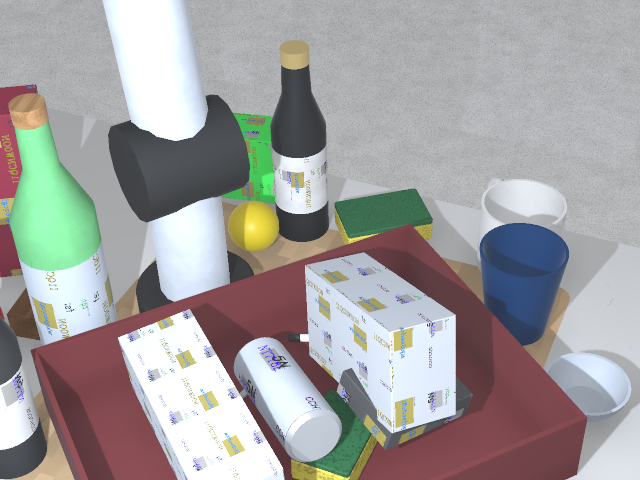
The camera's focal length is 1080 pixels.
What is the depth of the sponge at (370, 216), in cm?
121.8
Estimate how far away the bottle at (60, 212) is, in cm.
92.9
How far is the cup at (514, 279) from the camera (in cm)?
103.9
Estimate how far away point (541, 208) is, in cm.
117.4
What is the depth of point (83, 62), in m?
3.18
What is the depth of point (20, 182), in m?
0.93
